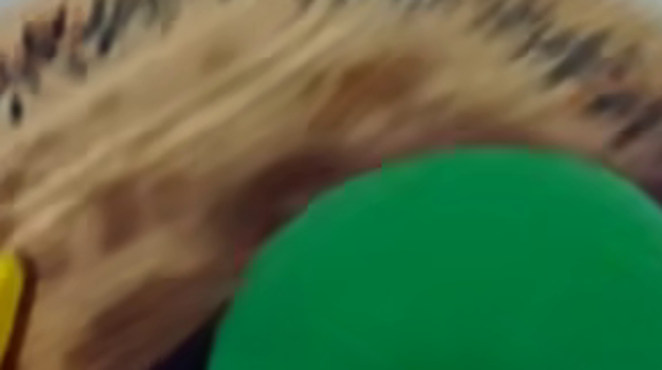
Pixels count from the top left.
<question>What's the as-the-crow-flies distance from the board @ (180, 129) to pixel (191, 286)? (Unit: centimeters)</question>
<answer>4.2 centimeters</answer>
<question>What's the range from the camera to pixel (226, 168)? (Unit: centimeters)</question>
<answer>23.9 centimeters</answer>
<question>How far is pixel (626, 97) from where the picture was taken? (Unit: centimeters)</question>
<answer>22.0 centimeters</answer>
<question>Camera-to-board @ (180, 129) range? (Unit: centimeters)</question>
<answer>24.3 centimeters</answer>
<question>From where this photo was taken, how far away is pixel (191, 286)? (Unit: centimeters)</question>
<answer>23.5 centimeters</answer>
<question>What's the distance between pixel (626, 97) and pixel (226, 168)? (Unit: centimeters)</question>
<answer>10.7 centimeters</answer>
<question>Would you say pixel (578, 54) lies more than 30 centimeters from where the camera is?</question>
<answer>No</answer>
